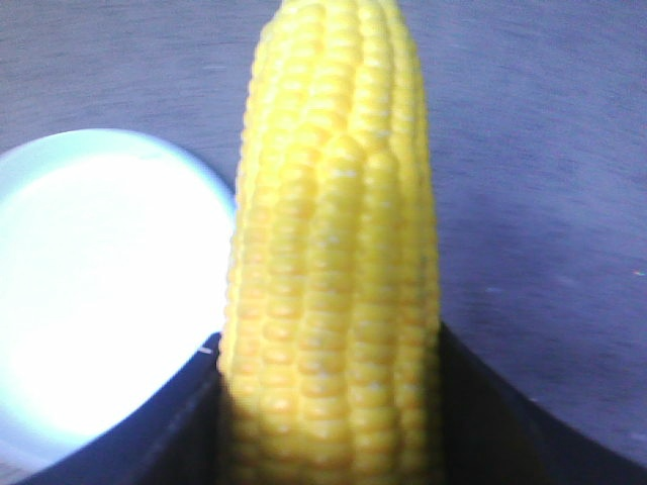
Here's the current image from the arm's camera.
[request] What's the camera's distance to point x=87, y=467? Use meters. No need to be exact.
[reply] 0.07 meters.
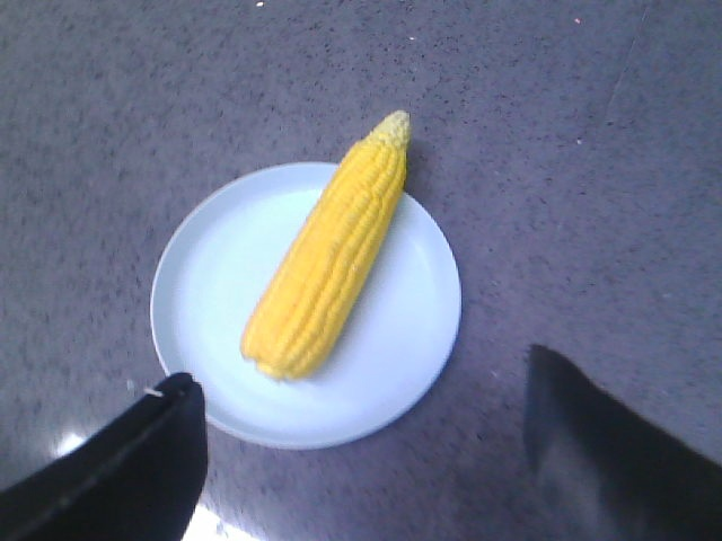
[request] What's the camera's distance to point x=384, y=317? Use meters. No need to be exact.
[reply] 0.34 meters.
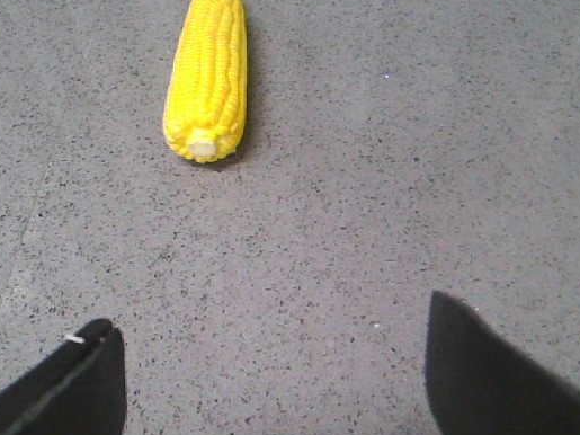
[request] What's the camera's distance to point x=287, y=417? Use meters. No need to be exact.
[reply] 0.26 meters.
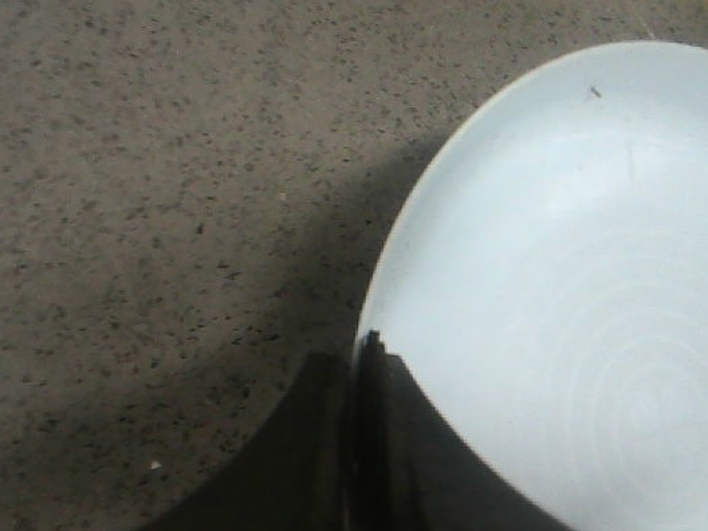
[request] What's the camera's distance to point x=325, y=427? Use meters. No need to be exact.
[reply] 0.09 meters.
